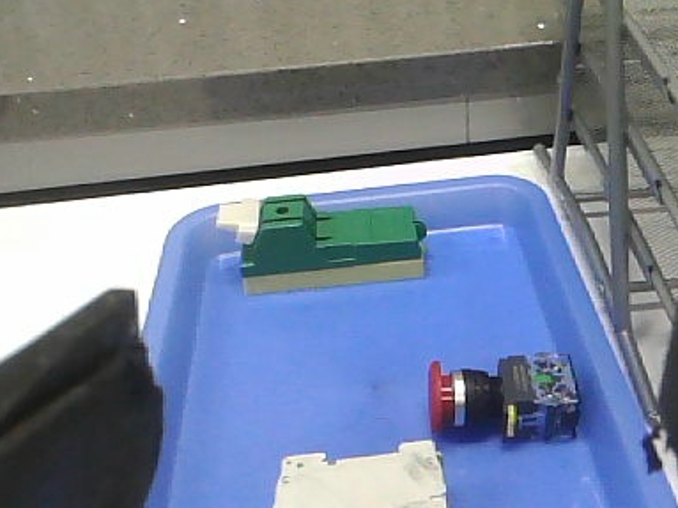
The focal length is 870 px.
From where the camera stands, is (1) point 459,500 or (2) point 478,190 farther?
(2) point 478,190

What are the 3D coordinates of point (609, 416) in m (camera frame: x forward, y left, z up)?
(0.432, -0.134, -0.080)

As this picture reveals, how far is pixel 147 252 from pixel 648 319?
34.0 centimetres

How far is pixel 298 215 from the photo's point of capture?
0.554 metres

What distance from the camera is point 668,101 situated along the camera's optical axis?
1.217 feet

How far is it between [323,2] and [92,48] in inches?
7.44

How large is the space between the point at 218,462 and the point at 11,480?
40.2 centimetres

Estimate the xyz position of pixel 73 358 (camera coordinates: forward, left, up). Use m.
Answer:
(0.090, 0.026, -0.010)

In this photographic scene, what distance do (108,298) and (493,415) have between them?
37.6 cm

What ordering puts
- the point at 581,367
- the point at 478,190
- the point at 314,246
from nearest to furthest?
1. the point at 581,367
2. the point at 314,246
3. the point at 478,190

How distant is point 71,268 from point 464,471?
1.043 ft

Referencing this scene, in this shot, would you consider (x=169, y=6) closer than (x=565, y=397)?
No

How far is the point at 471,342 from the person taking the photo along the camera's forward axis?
51.8 centimetres

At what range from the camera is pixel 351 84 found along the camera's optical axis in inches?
25.31

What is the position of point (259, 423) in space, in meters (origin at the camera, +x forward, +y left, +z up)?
(0.489, 0.042, -0.091)

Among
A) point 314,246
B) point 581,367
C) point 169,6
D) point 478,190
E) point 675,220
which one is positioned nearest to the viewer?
point 675,220

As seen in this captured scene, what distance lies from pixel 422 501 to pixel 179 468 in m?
0.140

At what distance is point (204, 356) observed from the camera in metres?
0.536

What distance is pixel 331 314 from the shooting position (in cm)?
55.1

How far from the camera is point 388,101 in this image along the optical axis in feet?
2.146

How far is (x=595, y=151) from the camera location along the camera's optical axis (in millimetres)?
530

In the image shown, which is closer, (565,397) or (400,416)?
(565,397)

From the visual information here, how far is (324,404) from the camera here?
0.495 meters
